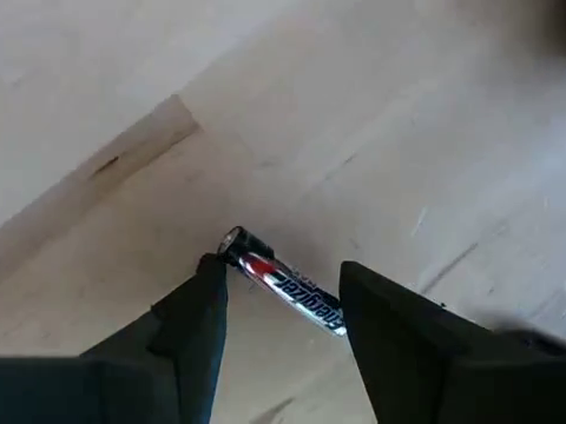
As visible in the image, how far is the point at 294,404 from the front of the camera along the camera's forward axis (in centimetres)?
11.0

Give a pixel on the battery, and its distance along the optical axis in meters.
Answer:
[284, 283], 0.098 meters

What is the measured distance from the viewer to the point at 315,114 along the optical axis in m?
0.099

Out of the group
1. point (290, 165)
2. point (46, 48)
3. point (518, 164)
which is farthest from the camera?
point (518, 164)

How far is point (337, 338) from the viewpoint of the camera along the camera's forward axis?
0.365 feet

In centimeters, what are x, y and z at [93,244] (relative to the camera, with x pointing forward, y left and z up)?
(8.5, 4.4, -0.8)

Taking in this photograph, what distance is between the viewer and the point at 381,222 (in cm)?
11.0

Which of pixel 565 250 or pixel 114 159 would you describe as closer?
pixel 114 159

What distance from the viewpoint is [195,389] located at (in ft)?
0.235

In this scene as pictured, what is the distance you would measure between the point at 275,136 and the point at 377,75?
32mm

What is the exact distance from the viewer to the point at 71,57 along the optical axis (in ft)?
0.256

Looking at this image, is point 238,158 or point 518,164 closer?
point 238,158

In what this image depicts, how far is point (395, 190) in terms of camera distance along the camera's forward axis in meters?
0.110

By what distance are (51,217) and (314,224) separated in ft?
0.210

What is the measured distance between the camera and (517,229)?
5.01 inches

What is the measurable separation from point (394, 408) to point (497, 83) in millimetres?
94

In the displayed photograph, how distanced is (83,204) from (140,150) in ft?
0.059

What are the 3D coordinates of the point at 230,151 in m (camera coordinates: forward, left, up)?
(0.093, 0.013, 0.015)
